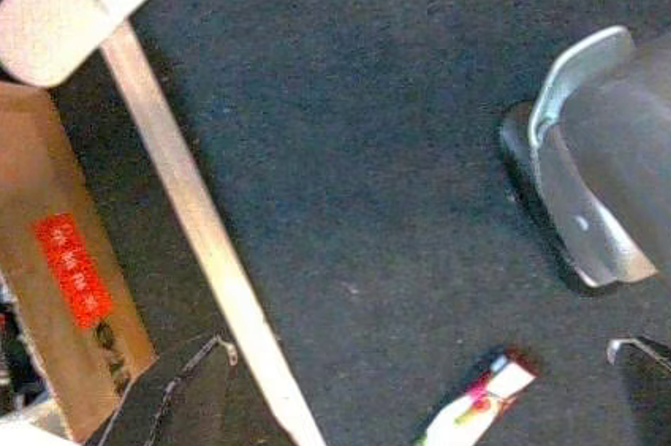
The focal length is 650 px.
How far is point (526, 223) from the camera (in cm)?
59.9
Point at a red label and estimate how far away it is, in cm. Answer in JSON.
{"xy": [83, 288], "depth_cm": 53.6}
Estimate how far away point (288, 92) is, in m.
0.591
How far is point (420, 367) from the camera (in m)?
0.631
